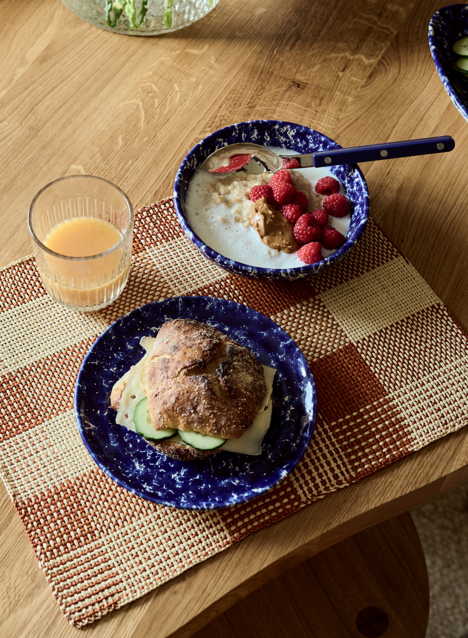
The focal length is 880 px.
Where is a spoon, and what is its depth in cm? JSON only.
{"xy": [320, 158], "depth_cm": 77.4}
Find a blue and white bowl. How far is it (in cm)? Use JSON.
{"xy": [273, 139], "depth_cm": 83.3}
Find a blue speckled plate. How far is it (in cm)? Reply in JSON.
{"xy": [222, 465], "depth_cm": 67.3}
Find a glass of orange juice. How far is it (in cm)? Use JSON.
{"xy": [82, 240], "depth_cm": 74.7}
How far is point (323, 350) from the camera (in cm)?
75.1
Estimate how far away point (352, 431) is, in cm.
71.1
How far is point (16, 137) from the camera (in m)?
0.85
